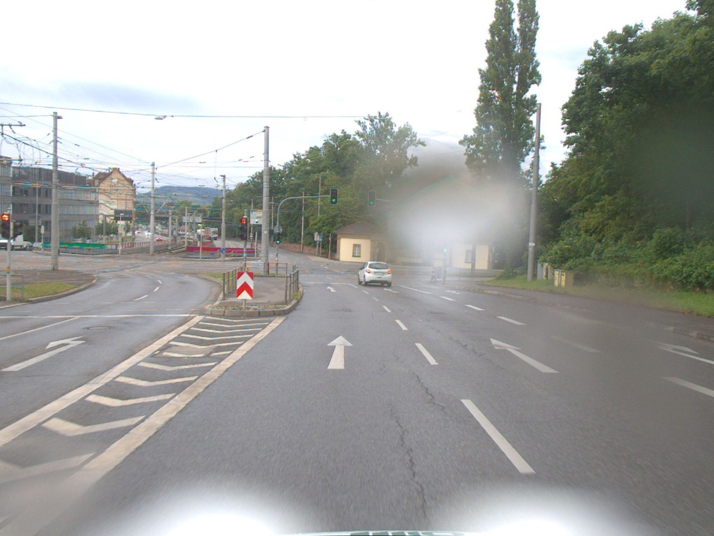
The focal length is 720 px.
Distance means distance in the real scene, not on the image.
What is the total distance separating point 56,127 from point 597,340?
4557cm

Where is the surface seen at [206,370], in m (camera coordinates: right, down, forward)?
(-2.18, 1.42, 10.50)

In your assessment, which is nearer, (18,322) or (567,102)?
(18,322)

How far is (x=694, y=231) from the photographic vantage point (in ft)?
92.1

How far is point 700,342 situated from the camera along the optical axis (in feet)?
49.6

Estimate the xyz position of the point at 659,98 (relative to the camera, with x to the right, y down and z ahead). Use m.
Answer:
(13.06, -6.98, 30.79)

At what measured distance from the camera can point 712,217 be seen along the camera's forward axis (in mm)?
26932

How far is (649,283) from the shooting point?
1167 inches

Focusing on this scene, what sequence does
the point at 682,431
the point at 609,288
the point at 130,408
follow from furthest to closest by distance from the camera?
the point at 609,288 > the point at 130,408 > the point at 682,431

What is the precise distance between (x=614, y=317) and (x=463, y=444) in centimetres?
1676

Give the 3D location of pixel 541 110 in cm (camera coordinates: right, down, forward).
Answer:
(1181, -964, 4592)

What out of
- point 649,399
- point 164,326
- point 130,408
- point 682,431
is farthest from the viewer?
point 164,326

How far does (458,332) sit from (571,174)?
4342cm

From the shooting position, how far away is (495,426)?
7.03 metres

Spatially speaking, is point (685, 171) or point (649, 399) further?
point (685, 171)

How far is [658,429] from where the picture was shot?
6953 mm

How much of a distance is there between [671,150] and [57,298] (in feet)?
95.6

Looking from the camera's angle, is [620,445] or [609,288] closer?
[620,445]

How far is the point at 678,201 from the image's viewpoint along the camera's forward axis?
3283 cm

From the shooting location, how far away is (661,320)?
19.1 meters

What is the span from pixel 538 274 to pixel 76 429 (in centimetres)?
4327

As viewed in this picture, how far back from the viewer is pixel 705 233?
27.7m

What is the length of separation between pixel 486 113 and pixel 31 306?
4017 centimetres
